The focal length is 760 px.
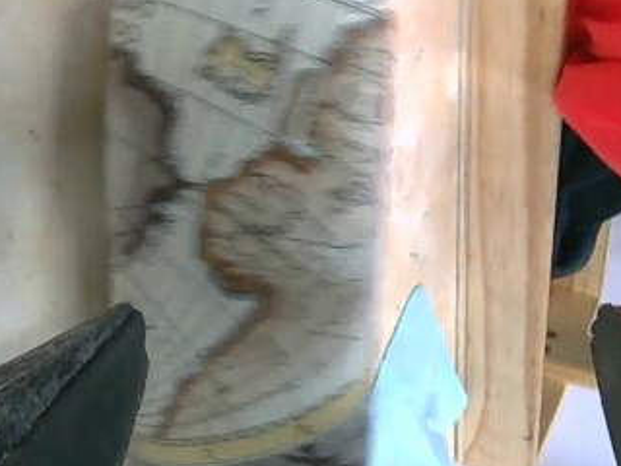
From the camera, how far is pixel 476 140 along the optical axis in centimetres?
40.2

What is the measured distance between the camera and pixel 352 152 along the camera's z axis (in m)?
0.138

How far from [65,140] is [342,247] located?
76 millimetres

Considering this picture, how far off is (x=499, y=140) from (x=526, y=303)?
0.101m

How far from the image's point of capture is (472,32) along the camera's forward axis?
0.374 meters

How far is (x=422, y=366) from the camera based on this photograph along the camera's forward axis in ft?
1.375

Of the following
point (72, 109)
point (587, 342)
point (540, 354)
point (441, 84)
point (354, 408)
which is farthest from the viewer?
point (587, 342)

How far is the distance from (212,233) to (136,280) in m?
0.024

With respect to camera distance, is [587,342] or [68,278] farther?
[587,342]

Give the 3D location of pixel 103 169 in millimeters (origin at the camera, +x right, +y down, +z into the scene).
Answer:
(-50, -16, 192)

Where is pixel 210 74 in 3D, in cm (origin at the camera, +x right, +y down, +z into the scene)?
(-1.9, -3.0, 14.7)

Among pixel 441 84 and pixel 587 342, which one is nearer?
pixel 441 84

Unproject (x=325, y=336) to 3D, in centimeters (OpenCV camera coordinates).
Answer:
(0.3, 2.0, 14.9)

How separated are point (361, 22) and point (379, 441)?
0.936 ft

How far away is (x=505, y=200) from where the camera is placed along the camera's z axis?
16.08 inches

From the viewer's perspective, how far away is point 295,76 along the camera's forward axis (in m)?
0.138

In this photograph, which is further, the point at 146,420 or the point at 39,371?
the point at 146,420

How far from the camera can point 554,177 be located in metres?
0.392

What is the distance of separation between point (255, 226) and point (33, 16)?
6.7cm

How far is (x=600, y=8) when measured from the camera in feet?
1.106

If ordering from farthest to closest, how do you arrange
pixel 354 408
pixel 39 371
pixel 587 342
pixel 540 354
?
pixel 587 342, pixel 540 354, pixel 354 408, pixel 39 371

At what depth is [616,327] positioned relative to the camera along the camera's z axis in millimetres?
132

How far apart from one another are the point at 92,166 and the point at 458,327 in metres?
0.322
